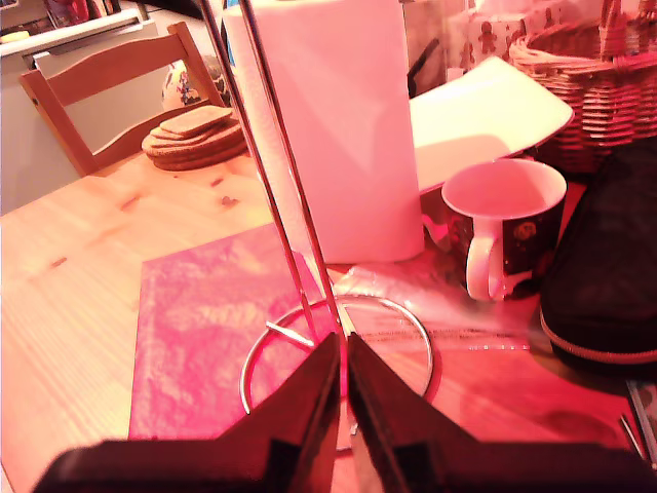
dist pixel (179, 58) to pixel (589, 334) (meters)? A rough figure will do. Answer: ~0.91 metres.
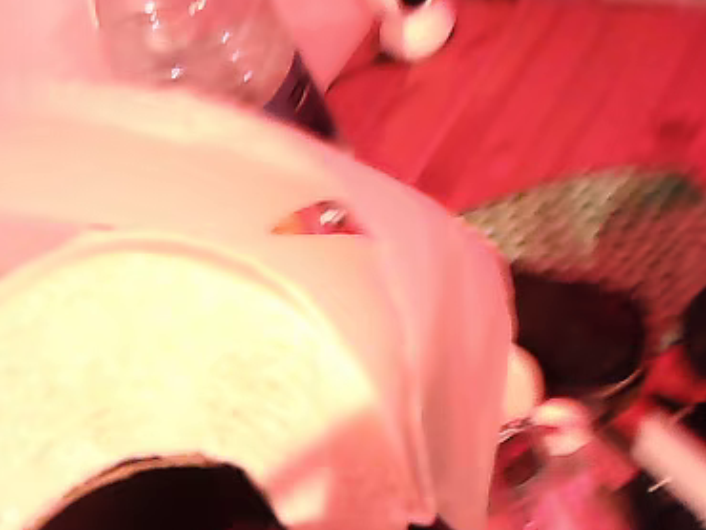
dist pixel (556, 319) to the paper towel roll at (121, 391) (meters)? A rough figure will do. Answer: ~0.54 metres.
